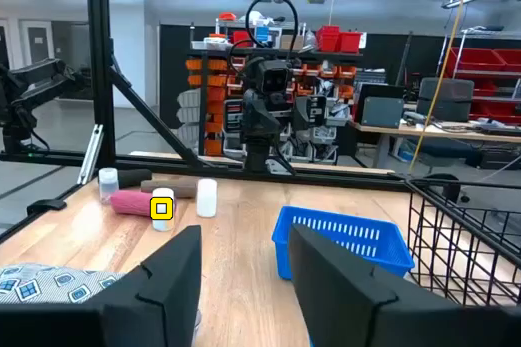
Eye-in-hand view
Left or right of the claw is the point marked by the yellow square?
left
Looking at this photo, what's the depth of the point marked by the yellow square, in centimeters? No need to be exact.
49
